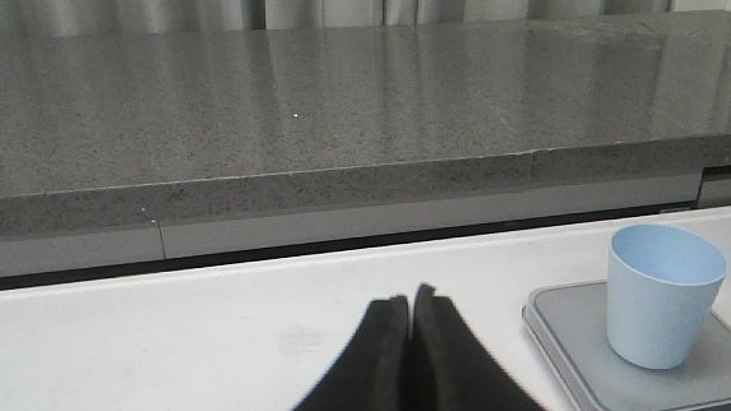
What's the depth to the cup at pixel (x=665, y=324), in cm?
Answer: Close to 41.9 cm.
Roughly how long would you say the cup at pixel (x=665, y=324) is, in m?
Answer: Roughly 0.100 m.
